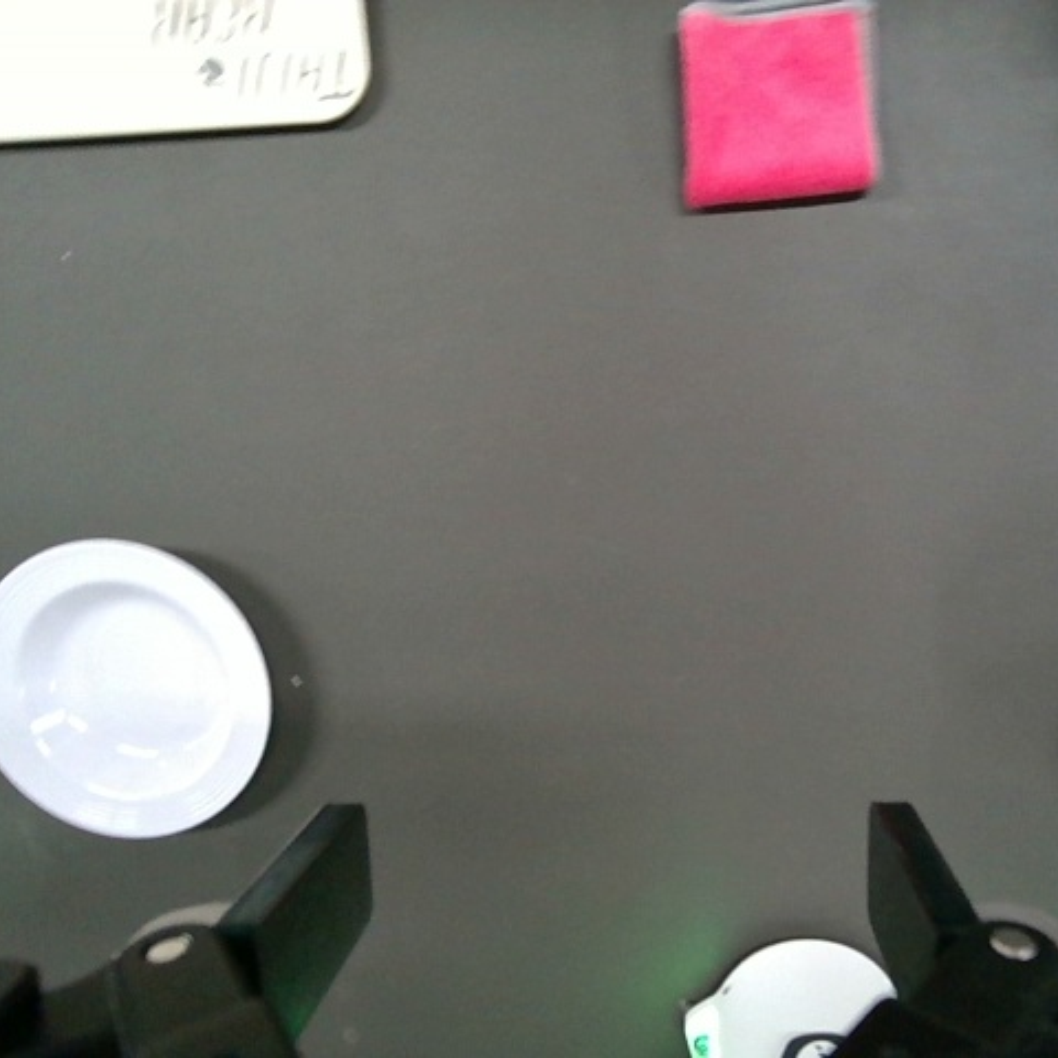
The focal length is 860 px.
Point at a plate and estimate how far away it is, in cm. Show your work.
Position in the image: (115, 666)
Endpoints: (7, 576), (230, 799)
Apparent span = sqrt((230 - 7)^2 + (799 - 576)^2) = 315 px
True span: about 22.1 cm
Distance from the camera = focal length * true span / apparent span = 860 * 22.1 / 315 = 60.3 cm
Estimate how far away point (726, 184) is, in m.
0.537
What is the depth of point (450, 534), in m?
0.605
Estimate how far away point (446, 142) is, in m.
0.559
